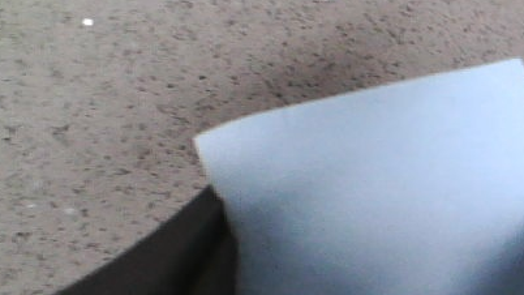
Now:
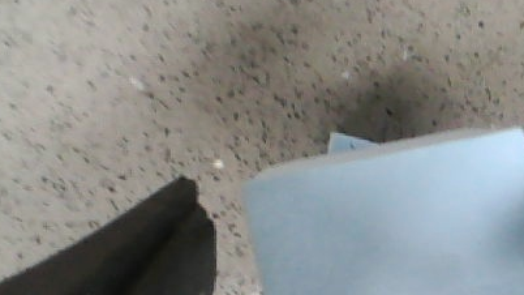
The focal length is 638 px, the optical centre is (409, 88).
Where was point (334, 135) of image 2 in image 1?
hidden
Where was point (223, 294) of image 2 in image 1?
hidden
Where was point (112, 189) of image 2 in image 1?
hidden
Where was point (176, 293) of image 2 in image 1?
on the gripper
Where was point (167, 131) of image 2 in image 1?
hidden
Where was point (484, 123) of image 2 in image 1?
out of view
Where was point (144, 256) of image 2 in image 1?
on the gripper
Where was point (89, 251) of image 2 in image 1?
on the gripper
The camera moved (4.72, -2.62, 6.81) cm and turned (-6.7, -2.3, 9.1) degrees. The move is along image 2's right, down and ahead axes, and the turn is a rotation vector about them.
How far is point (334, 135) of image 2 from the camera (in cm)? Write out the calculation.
In image 1: hidden, so can't triangulate
Estimated depth ≈ 23.9 cm
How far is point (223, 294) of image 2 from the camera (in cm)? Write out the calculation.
In image 1: hidden, so can't triangulate
Estimated depth ≈ 23.5 cm
